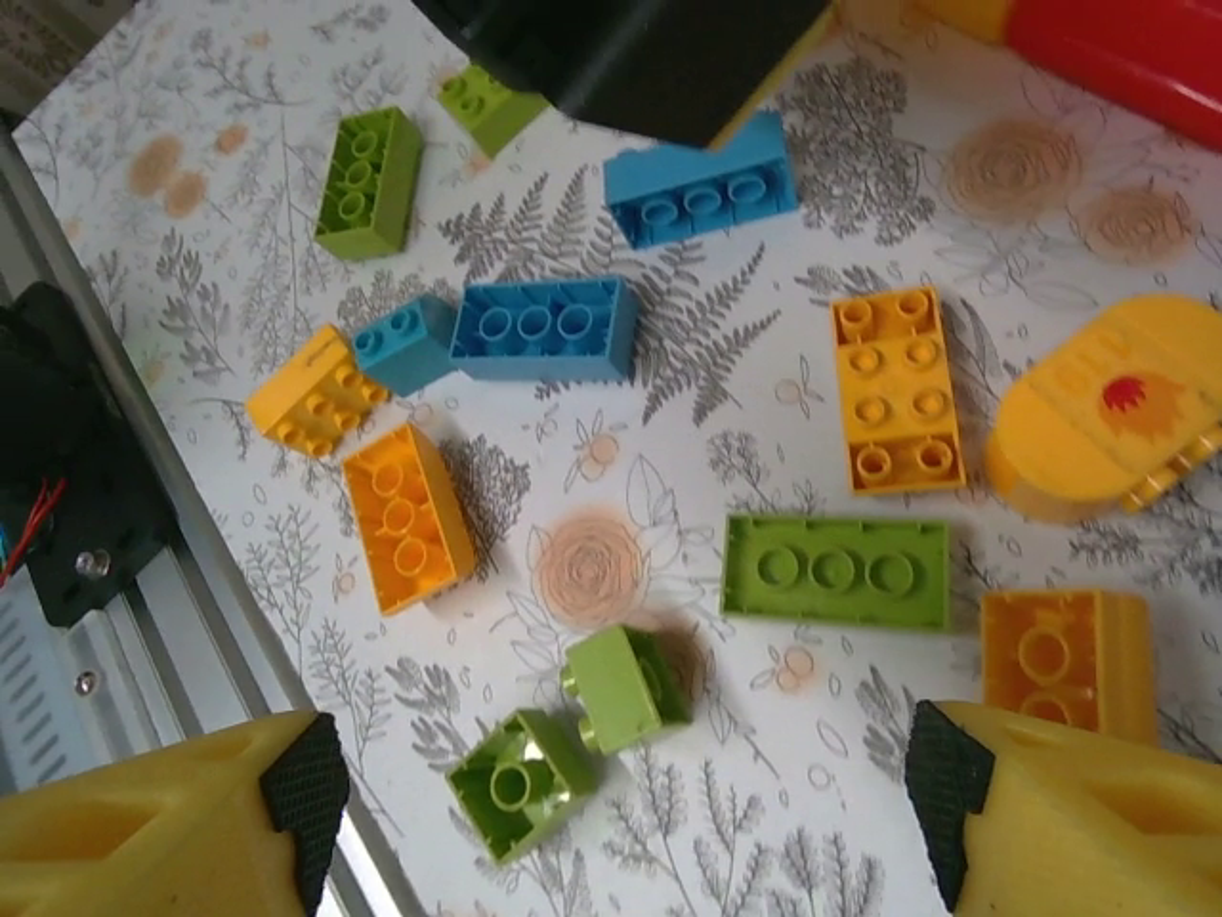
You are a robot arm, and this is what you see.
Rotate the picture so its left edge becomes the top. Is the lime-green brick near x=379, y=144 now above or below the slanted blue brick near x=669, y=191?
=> above
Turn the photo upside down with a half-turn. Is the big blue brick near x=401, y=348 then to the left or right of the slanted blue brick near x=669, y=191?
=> right
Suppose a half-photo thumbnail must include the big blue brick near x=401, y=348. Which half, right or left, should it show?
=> left
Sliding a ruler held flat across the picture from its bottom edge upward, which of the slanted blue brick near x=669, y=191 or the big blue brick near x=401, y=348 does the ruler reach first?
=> the big blue brick
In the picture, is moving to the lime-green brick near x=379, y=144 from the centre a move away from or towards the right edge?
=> away from
